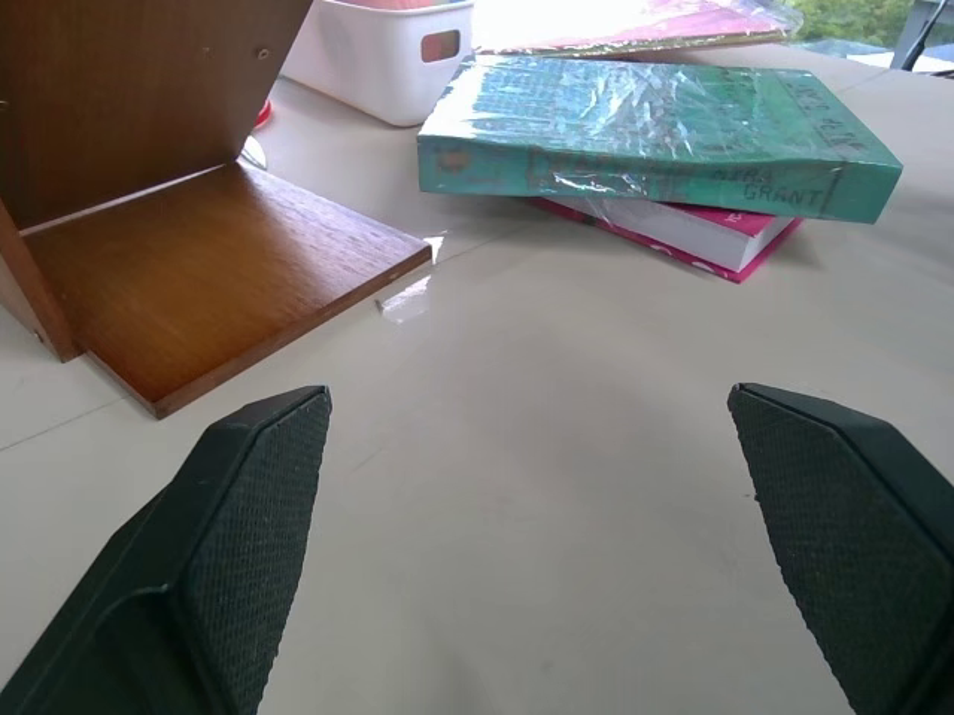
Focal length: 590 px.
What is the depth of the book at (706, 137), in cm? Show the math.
Real size ≈ 23.0 cm
Opposite edges: (429, 118), (890, 150)
Apparent size = √((890 - 429)² + (150 - 118)²) = 462 px
Depth = focal length · real size / apparent size = 590 · 23.0 / 462 = 29.4 cm
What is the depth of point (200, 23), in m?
0.246
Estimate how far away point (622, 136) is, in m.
0.303
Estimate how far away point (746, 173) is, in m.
0.280
